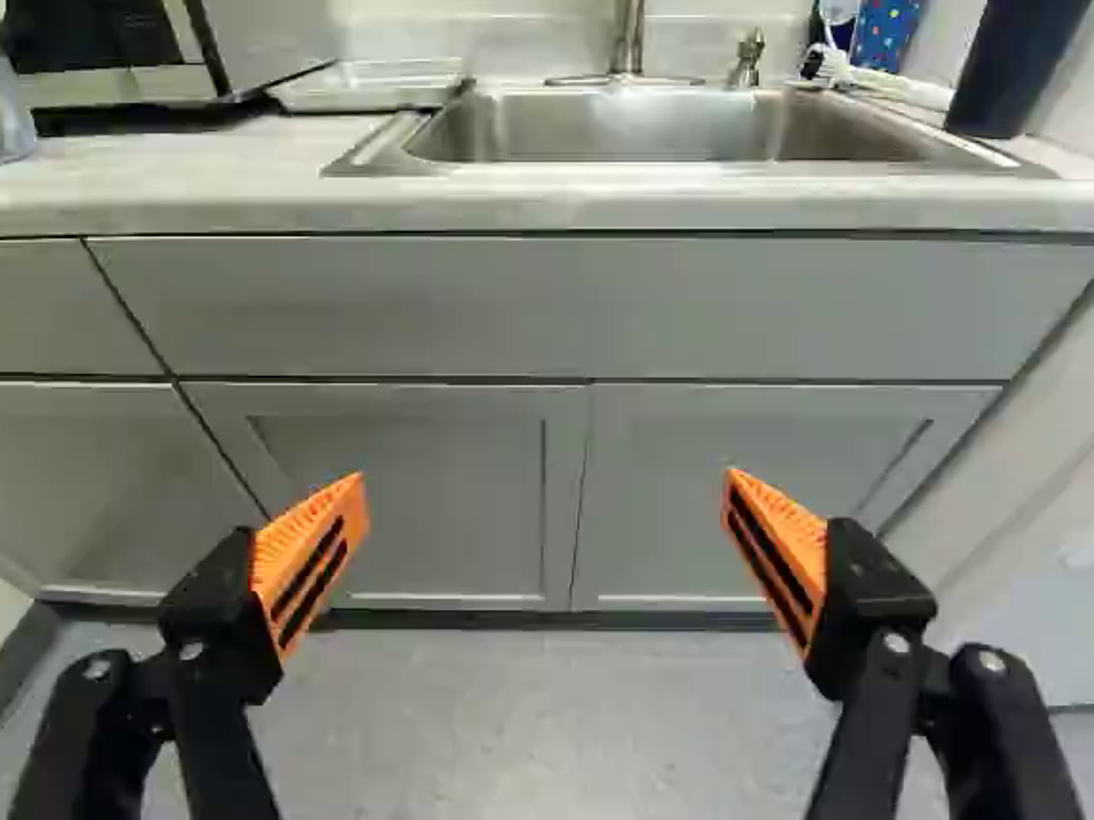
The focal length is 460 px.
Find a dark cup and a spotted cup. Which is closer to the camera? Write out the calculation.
Dark cup: at (1035, 39), depth ~ 41.3 cm
Spotted cup: at (889, 20), depth ~ 62.7 cm
Compare the depths: 41.3 < 62.7
Answer: dark cup
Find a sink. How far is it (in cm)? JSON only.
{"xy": [675, 132], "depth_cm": 74.0}
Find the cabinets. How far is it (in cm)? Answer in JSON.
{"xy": [770, 306], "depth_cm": 41.7}
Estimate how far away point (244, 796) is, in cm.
7.8
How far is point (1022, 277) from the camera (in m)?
0.39
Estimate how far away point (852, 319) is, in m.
0.42
